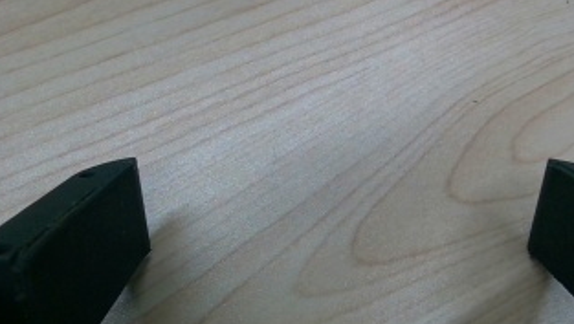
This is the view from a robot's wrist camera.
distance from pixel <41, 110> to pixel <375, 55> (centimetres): 7.8
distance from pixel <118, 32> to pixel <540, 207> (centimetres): 10.1
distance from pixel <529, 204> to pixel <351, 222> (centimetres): 3.7
